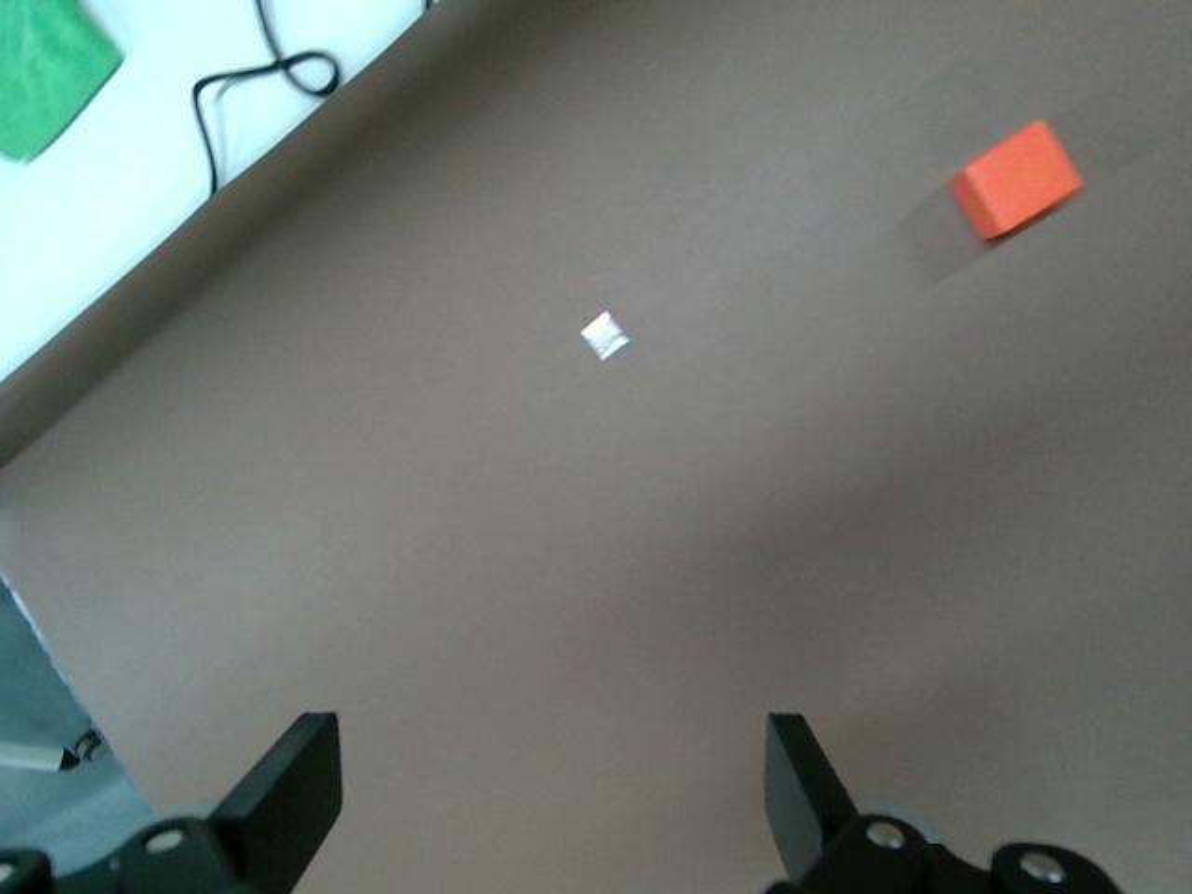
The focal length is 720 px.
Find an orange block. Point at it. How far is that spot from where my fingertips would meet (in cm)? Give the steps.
Where the fingertips would meet: at (556, 728), depth ≈ 16.4 cm
Orange block: at (1025, 176), depth ≈ 43.8 cm
Forward = object depth - fingertip depth = 43.8 - 16.4 = 27.4 cm
Right of the fingertips ≈ 26.9 cm
Down from the fingertips ≈ -23.3 cm
Distance = √(forward² + right² + down²) = √(27.4² + 26.9² + (-23.3)²) = 44.9 cm
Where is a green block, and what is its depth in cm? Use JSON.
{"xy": [56, 54], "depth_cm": 60.4}
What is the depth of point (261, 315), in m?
0.624
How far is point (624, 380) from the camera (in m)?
0.561
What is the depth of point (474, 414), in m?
0.595
